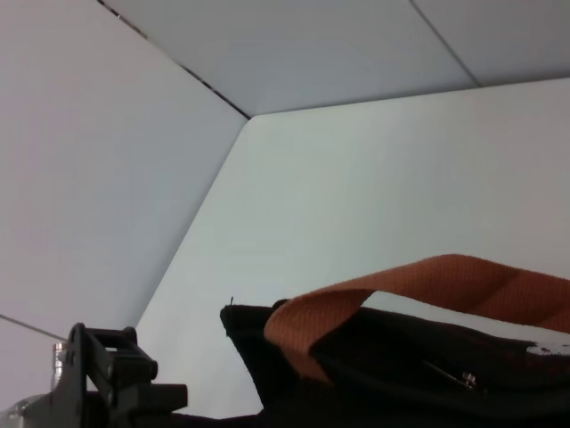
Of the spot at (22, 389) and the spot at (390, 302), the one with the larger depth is the spot at (22, 389).
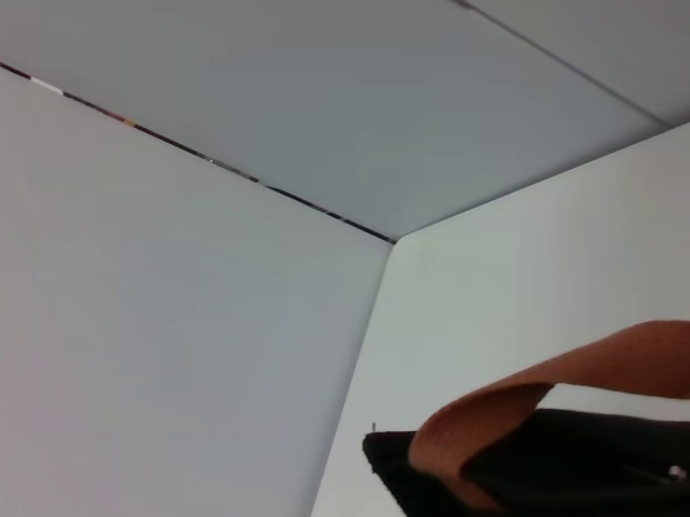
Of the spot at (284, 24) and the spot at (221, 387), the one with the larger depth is the spot at (221, 387).
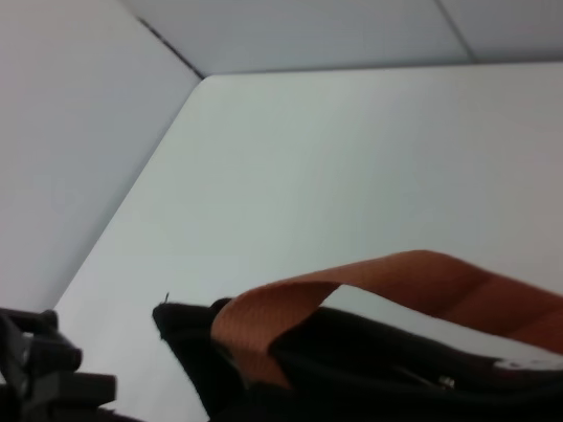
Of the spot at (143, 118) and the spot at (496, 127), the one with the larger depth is the spot at (143, 118).
